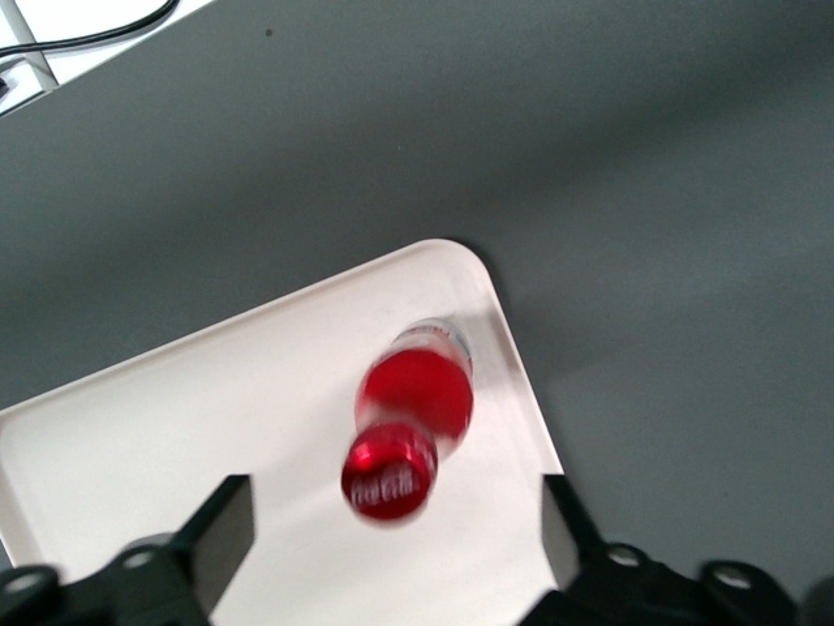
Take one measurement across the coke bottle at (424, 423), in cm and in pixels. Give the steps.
Real size ≈ 4.6 cm
Opposite edges: (354, 406), (464, 433)
Apparent size = sqrt((464 - 354)^2 + (433 - 406)^2) = 113 px
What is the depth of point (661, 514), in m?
0.32
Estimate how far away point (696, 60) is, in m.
0.30
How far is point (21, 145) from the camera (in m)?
0.33
